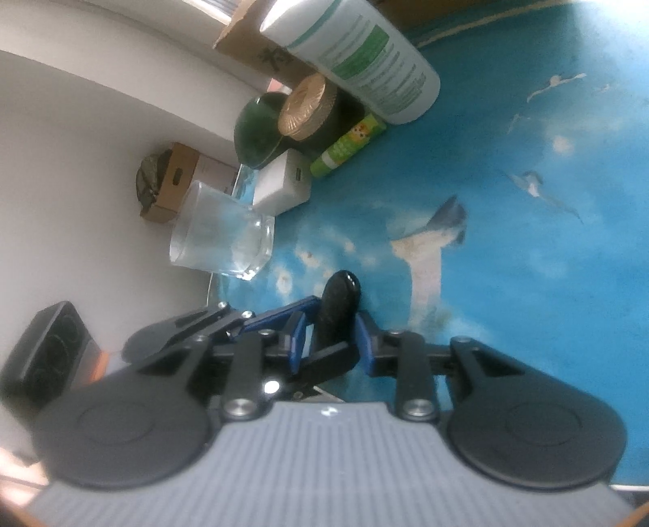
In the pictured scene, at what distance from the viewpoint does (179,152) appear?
3.851 ft

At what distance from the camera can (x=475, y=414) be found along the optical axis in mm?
50

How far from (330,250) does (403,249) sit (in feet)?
0.204

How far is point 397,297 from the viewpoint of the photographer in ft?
0.544

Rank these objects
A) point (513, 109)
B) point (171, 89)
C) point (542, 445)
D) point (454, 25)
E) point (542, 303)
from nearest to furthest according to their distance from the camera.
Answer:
1. point (542, 445)
2. point (542, 303)
3. point (513, 109)
4. point (454, 25)
5. point (171, 89)

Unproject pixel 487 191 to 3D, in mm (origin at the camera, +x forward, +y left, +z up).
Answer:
(139, -81, 29)

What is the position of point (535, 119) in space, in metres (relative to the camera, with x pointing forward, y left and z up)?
(0.122, -0.110, 0.069)

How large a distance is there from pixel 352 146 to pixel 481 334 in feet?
0.507

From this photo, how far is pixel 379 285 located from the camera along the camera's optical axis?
6.98 inches

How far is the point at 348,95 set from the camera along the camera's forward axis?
0.699 ft

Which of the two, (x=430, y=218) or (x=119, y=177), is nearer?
(x=430, y=218)

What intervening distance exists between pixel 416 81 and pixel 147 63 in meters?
1.184

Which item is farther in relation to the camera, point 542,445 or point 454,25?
point 454,25

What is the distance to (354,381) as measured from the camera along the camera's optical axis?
6.69 inches

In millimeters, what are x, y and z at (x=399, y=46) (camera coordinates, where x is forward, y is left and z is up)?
(142, -39, 118)

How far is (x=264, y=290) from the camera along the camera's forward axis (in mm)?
269

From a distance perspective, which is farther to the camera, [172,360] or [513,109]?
[513,109]

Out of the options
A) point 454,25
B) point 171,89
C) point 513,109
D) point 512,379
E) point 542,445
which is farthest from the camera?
point 171,89

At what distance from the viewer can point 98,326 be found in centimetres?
120.8

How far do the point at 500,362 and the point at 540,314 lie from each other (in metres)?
0.056

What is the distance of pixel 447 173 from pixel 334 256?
96 mm

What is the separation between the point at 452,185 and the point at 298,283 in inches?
5.42

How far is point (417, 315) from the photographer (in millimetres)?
153
